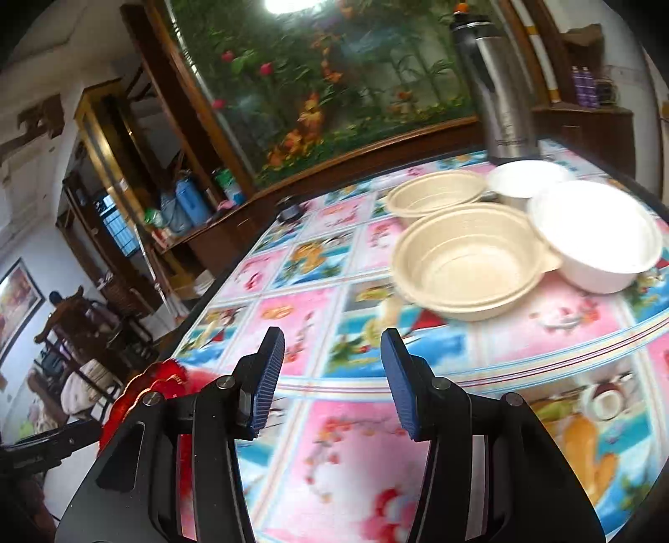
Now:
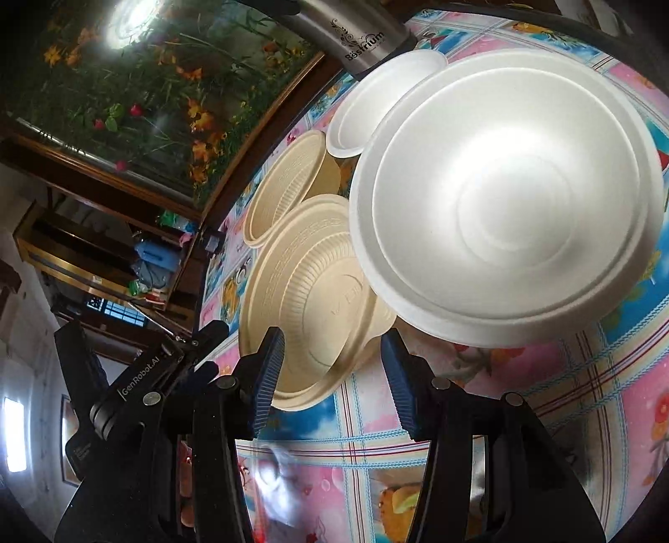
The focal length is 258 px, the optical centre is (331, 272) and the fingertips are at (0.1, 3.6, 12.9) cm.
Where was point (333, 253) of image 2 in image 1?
[480, 247]
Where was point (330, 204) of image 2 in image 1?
[506, 212]
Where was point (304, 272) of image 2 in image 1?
[447, 250]
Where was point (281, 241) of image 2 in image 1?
[448, 218]
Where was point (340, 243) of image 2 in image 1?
[490, 243]
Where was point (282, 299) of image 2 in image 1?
[424, 256]
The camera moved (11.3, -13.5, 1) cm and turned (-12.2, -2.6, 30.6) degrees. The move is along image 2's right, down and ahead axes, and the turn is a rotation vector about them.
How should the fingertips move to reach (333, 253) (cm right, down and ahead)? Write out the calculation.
Match in image 1: (480, 247)
Lens distortion: too large to triangulate
Estimated depth ≈ 20.9 cm
Right of the camera = (x - centre x) * depth / focal length = (333 - 331) * 20.9 / 258 = 0.2 cm
Down from the camera = (y - centre y) * depth / focal length = (253 - 272) * 20.9 / 258 = -1.5 cm
Offset = (right, down, depth) - fingertips = (0.2, -1.5, 20.9) - (0.1, 3.6, 12.9) = (0.1, -5.1, 8.0) cm
Between the fingers? no
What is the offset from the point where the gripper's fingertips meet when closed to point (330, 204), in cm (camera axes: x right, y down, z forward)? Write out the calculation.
Match in image 1: (506, 212)
Lens distortion: too large to triangulate
Estimated depth ≈ 16.4 cm
Right of the camera ≈ -0.1 cm
Down from the camera ≈ -4.5 cm
Offset = (right, down, depth) - fingertips = (-0.1, -4.5, 16.4) - (0.1, 3.6, 12.9) = (-0.2, -8.1, 3.5) cm
Between the fingers? no
